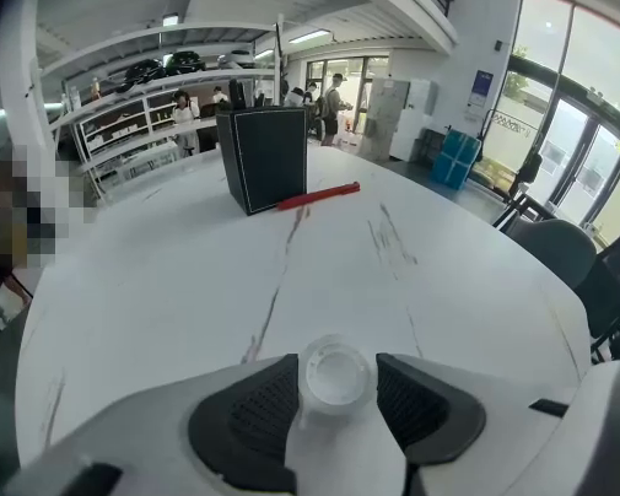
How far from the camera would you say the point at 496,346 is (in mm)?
98

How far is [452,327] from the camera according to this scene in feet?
0.39

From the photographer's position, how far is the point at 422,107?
2.72 metres

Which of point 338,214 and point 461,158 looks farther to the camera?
point 461,158

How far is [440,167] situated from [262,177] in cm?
344.5

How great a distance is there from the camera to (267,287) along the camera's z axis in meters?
0.15

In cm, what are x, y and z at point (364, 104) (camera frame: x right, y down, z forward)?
(110.7, -325.9, 355.7)

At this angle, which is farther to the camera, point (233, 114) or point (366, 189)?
point (366, 189)

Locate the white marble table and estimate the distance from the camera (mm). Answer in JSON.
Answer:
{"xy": [165, 284], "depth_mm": 152}

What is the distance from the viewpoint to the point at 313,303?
0.14m

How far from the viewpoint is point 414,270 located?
166 millimetres

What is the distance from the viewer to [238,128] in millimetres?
165

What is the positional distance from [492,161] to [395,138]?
1988 millimetres

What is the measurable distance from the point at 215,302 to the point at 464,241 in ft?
0.99

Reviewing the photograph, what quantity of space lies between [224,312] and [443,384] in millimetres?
146

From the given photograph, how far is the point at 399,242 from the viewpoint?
0.20m

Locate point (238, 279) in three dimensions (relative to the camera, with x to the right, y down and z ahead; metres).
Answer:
(-0.063, 0.027, 0.158)

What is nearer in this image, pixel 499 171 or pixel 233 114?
pixel 233 114
